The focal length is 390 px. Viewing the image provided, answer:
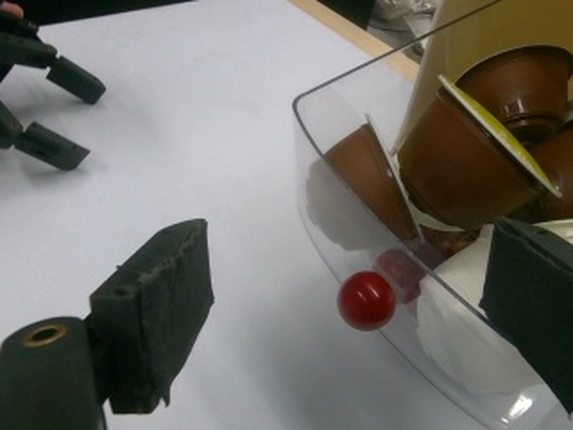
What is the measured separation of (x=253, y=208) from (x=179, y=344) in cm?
22.2

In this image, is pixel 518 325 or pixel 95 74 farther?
pixel 95 74

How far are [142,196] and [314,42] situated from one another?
301mm

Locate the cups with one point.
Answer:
[470,162]

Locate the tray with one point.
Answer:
(326, 215)

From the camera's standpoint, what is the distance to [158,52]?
0.425 m

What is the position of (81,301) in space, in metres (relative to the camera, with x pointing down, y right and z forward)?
(0.052, -0.122, 0.239)

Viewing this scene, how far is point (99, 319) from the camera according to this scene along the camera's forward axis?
0.065 metres

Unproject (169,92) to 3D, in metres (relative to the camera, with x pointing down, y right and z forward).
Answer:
(-0.119, -0.112, 0.383)

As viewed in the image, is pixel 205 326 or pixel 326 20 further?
pixel 326 20

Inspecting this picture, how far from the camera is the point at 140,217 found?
0.930 ft

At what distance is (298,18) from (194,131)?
10.47 inches

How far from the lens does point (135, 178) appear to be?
307mm

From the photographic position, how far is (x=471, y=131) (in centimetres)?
14.1

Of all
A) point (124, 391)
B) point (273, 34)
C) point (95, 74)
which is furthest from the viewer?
point (273, 34)

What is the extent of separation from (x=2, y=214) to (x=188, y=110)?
16.8cm

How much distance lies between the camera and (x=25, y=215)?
0.905ft

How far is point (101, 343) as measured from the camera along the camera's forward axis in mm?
65

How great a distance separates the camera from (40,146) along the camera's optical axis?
0.278 meters
